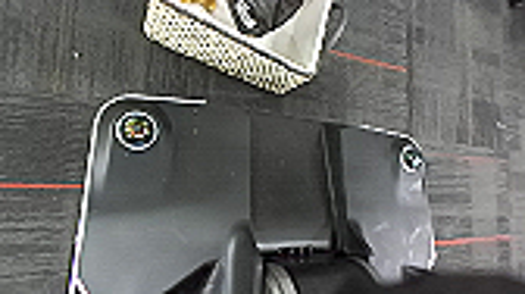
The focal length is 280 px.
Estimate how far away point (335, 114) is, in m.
0.889
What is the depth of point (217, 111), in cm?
45.7
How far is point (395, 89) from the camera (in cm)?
100.3
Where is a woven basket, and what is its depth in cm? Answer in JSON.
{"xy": [254, 60], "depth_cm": 64.5}
